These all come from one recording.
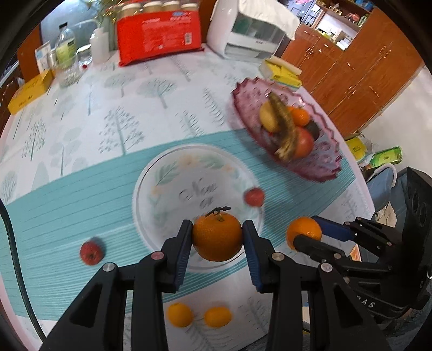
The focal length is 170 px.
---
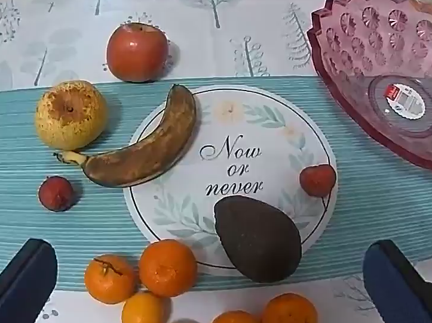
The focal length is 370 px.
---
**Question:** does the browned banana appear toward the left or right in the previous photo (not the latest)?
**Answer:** right

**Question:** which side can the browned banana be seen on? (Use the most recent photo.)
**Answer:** left

